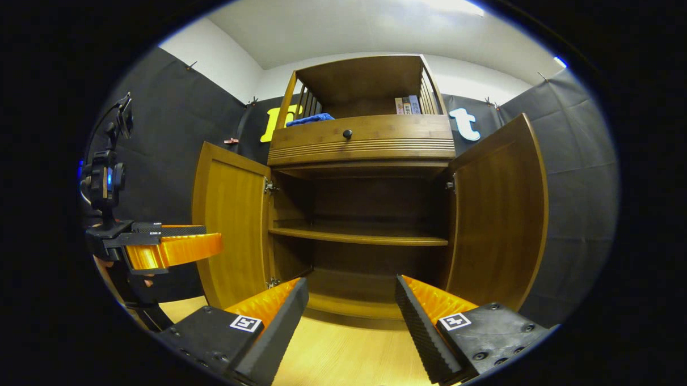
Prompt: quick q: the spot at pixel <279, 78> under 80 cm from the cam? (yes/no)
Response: No

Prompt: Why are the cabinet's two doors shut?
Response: They aren't shut; both doors are swung wide open.

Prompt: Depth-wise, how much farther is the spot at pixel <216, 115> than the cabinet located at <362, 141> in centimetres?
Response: The gap is 43.5 cm.

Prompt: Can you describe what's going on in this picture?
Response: A wide fisheye view shows a brown wooden cabinet standing against dark curtain-like coverings, with a few books and something blue on its upper part. Black and orange gripper jaws reach in from the bottom, and another black and orange device is on the left.

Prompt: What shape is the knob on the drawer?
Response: Round

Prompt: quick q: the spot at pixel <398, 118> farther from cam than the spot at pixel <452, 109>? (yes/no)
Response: No

